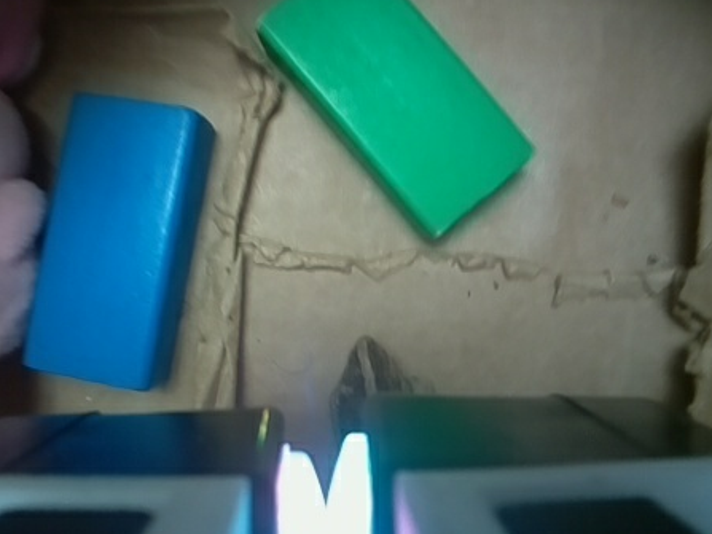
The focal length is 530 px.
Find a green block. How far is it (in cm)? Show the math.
Pixel: (435, 139)
Endpoints: (342, 135), (447, 45)
Size in pixels = sqrt((447 - 342)^2 + (135 - 45)^2) = 138 px
True size: about 2.9 cm
Distance from the camera = focal length * true size / size in pixels = 530 * 2.9 / 138 = 11.1 cm
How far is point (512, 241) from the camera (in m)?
0.12
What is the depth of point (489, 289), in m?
0.12
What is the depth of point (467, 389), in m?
0.13
